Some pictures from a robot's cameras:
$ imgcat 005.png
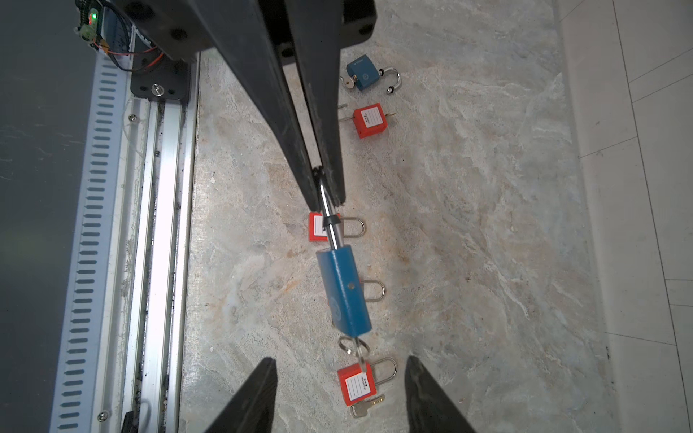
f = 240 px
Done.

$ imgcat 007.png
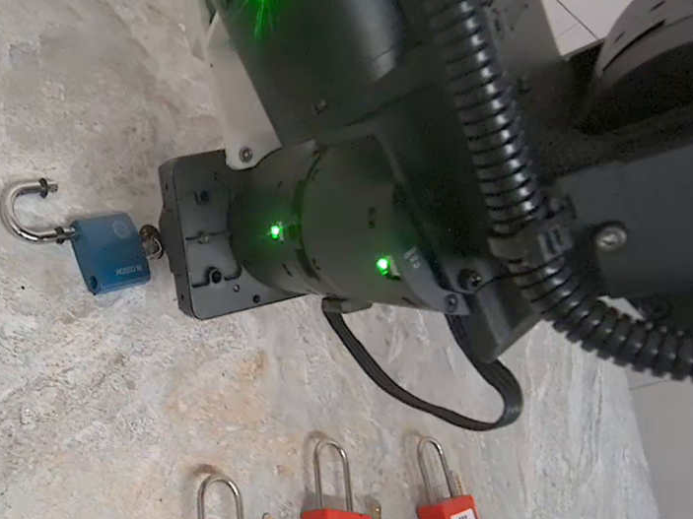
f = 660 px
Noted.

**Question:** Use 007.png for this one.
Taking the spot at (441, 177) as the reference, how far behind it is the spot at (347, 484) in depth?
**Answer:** From the viewpoint, the spot at (347, 484) is farther than the spot at (441, 177) by approximately 8.2 in.

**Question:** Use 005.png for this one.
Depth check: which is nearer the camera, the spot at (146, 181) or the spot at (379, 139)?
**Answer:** When the spot at (146, 181) and the spot at (379, 139) are compared by distance to the camera, the closer is the spot at (146, 181).

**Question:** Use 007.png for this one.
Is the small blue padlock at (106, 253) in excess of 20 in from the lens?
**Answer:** Nope.

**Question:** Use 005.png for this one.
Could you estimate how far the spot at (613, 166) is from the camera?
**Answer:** The spot at (613, 166) sits 18.6 in from the camera.

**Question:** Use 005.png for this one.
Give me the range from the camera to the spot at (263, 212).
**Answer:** The spot at (263, 212) sits 14.2 in from the camera.

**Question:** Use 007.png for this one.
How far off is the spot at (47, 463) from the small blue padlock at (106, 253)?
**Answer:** Going straight from the small blue padlock at (106, 253) to the spot at (47, 463) covers 4.1 in.

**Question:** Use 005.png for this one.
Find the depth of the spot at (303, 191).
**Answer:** The range from the camera to the spot at (303, 191) is 4.0 in.

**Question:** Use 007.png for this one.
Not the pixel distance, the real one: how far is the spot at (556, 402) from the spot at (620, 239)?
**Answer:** The Euclidean distance from the spot at (556, 402) to the spot at (620, 239) measures 21.8 in.

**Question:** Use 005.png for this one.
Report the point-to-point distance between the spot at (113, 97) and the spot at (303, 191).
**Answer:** The vector from the spot at (113, 97) to the spot at (303, 191) has a length of 16.1 in.

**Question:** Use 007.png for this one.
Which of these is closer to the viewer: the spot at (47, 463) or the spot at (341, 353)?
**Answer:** Of the spot at (47, 463) and the spot at (341, 353), the shallower in depth is the spot at (47, 463).

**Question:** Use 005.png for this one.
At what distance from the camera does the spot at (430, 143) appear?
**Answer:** The spot at (430, 143) lies at roughly 17.1 in from the camera.

